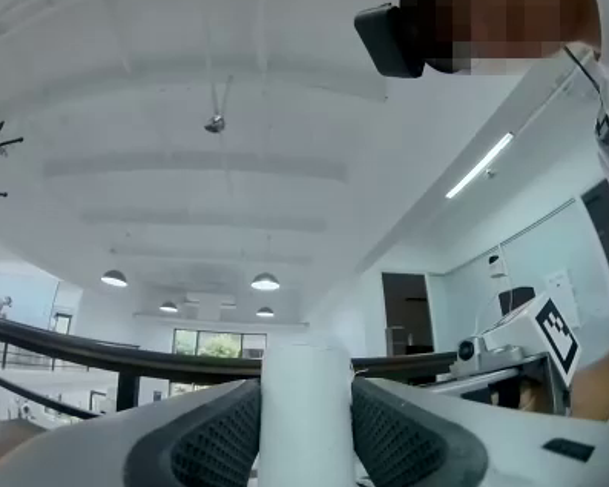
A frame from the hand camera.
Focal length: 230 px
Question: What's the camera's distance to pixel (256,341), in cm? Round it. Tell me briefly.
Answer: In camera coordinates, pixel (256,341) has a depth of 650 centimeters.

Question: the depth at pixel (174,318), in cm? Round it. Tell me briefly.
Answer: From the lens, pixel (174,318) is about 634 centimeters away.

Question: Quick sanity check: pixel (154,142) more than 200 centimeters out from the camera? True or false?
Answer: True

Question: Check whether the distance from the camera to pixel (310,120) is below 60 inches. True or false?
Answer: False

